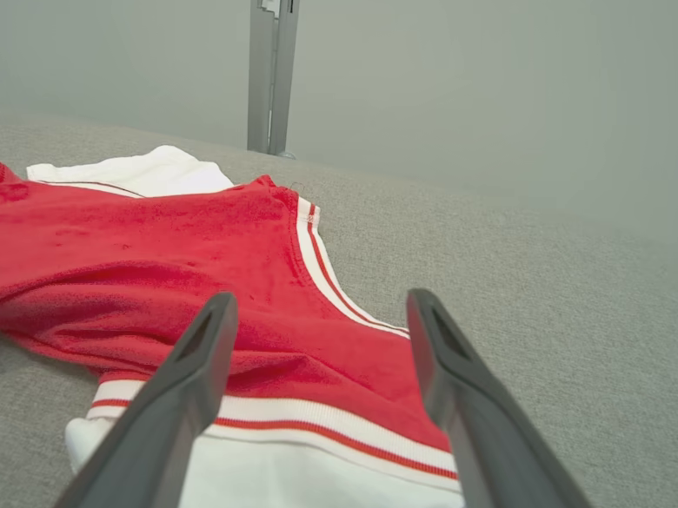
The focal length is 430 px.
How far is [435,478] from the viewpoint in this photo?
0.15 m

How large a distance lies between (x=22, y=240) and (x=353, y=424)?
0.19m

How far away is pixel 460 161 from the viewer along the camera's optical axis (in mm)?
779

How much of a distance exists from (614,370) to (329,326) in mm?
181

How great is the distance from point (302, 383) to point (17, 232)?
176 mm

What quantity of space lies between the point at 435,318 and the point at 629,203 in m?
0.85

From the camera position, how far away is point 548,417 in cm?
22.5

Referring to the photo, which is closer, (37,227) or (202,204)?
(37,227)

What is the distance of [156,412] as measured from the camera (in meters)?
0.07

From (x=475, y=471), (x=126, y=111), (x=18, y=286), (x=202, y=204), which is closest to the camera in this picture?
(x=475, y=471)

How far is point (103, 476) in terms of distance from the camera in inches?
2.23

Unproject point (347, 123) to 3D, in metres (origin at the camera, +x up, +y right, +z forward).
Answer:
(0.229, 0.014, 0.765)

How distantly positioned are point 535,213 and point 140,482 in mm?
450

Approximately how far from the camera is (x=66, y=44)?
0.72 meters

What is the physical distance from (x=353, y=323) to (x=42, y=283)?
15.0 cm

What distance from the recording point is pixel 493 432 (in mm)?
70

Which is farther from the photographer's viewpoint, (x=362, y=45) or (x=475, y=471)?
(x=362, y=45)

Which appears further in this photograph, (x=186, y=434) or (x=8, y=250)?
(x=8, y=250)

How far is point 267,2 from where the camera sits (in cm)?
67.2

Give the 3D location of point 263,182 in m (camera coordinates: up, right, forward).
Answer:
(0.053, -0.056, 0.318)

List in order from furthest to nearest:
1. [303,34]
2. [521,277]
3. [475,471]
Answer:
[303,34] > [521,277] > [475,471]

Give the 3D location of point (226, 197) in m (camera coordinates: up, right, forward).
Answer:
(0.040, -0.079, 0.298)

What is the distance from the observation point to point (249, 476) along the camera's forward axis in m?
0.15
